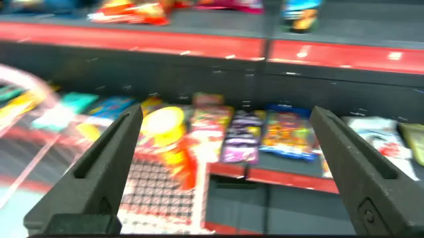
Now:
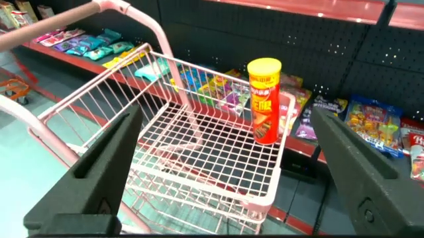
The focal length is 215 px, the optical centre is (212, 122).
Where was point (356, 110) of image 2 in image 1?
[274, 120]
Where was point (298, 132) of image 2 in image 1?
[225, 156]
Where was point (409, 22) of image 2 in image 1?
[286, 58]
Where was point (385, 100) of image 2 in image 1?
[296, 103]
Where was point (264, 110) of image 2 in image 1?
[175, 163]
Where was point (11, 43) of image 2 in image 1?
out of view
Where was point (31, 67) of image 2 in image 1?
out of view
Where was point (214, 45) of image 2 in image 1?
[126, 75]
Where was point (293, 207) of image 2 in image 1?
[241, 219]
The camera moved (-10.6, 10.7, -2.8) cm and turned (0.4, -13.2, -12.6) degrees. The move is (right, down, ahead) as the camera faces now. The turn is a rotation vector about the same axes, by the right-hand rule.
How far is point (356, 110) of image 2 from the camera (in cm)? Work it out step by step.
Same point in image 1: (274, 120)
Lens distortion: small
With the camera's turn undone = (274, 120) rotated by (-0.4, 13.2, 12.6) degrees = (331, 142)
Parallax in y = 142 - 110 = 32 px
Pixels from centre = 142 - 122 = 20 px
Depth = (focal length * move down - pixels from centre * move ahead) / parallax = (215 * 10.7 - 20 * (-2.8)) / 32 = (2300.5 - (-56)) / 32 = 2356.5 / 32 = 73.6 cm
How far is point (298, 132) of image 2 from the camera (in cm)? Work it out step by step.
Same point in image 1: (225, 156)
Lens distortion: small
With the camera's turn undone = (225, 156) rotated by (-0.4, 13.2, 12.6) degrees = (268, 167)
Parallax in y = 167 - 132 = 35 px
Pixels from centre = 167 - 122 = 45 px
Depth = (focal length * move down - pixels from centre * move ahead) / parallax = (215 * 10.7 - 45 * (-2.8)) / 35 = (2300.5 - (-126)) / 35 = 2426.5 / 35 = 69.3 cm
